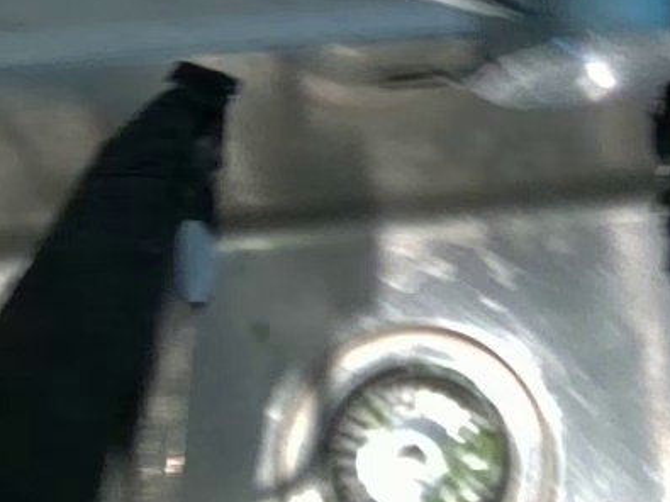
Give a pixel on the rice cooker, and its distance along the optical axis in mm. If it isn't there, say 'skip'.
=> skip
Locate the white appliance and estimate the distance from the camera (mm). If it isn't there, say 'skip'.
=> skip
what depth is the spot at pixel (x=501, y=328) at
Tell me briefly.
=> Maybe 471 mm.
